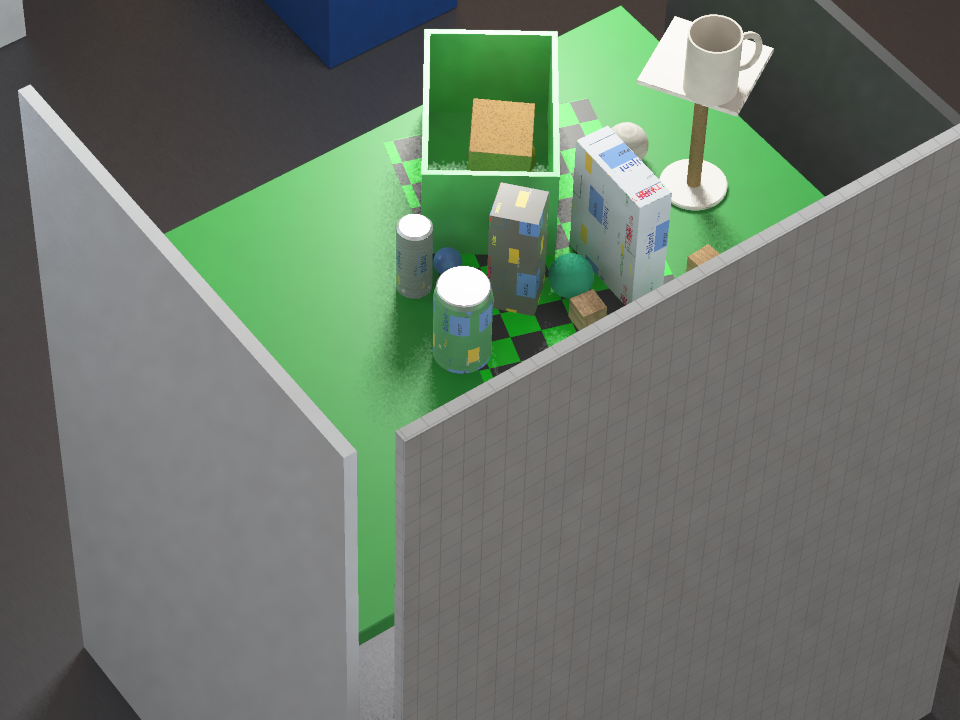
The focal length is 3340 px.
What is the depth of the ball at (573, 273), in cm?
485.8
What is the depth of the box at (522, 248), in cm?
480.5
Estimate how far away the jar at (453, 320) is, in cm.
472.2
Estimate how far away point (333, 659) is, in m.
4.55
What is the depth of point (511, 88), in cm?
509.2
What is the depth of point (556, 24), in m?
6.56
